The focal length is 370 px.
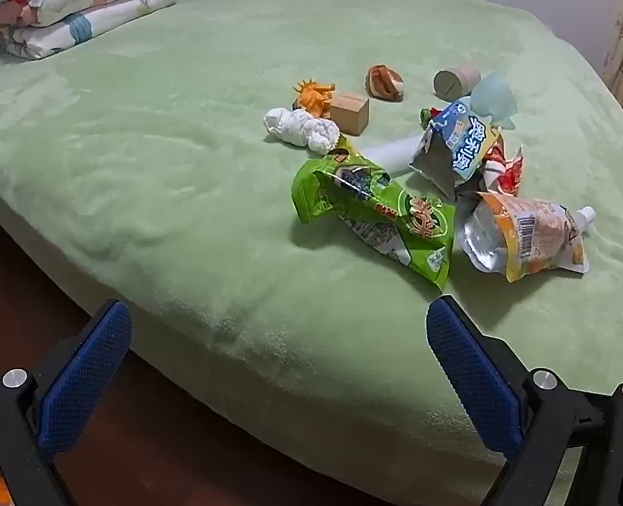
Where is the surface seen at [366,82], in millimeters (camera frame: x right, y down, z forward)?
(82, -240, 480)

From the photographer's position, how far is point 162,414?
64.5 cm

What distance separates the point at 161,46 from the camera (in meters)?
0.708

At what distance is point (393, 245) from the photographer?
256 mm

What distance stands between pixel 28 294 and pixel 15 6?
0.899 metres

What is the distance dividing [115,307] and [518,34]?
117.9 centimetres

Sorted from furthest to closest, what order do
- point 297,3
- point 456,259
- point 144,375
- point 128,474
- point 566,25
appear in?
1. point 566,25
2. point 297,3
3. point 144,375
4. point 128,474
5. point 456,259

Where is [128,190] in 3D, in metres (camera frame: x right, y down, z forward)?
(-0.182, -0.058, 0.329)

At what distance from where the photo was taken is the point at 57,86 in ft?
1.861

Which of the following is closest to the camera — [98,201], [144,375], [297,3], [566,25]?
[98,201]

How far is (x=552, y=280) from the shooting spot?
24.5 cm

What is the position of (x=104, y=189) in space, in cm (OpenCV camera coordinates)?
(-21.4, -6.1, 33.4)

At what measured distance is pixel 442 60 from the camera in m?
0.606

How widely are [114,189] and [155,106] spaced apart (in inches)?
7.67

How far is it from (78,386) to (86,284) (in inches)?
13.40

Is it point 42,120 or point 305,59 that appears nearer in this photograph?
point 42,120

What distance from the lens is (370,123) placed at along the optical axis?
41.9 centimetres

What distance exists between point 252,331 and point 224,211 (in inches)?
4.29

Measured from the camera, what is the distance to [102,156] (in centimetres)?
36.9

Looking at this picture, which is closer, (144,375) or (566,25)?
(144,375)

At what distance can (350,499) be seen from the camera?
545 millimetres

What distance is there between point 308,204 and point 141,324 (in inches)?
8.14

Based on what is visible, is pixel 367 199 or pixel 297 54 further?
pixel 297 54
